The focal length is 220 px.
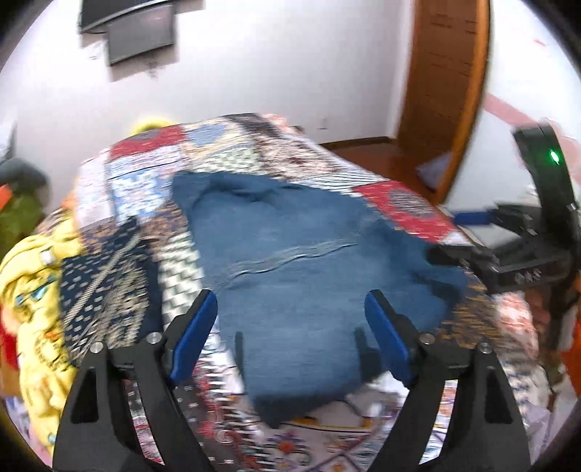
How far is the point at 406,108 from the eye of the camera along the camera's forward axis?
160.7 cm

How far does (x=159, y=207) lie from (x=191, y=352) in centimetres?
44.5

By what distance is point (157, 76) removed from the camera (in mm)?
797

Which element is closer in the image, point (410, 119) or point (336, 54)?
point (336, 54)

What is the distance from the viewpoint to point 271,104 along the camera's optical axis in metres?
1.274

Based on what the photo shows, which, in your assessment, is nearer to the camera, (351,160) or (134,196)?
(134,196)

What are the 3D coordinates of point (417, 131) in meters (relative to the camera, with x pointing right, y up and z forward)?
(1.121, 0.924, 1.612)

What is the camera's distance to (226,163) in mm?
465

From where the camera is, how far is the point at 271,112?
1321mm

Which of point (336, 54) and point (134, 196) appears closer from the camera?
point (134, 196)

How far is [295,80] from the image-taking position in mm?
1219

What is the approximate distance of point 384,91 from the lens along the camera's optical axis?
1.568 metres

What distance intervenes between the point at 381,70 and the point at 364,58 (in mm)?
236

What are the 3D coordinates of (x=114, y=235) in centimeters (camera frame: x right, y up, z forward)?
(-37.1, -0.3, 35.7)

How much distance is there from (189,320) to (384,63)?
2117 mm

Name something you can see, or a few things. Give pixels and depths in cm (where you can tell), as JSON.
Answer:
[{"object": "blue denim garment", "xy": [290, 275]}, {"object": "wooden door", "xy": [442, 73], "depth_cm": 109.8}, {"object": "patchwork bed cover", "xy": [254, 155], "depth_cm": 51.4}]

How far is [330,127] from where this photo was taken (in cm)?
163.3

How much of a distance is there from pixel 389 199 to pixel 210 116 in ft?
3.859
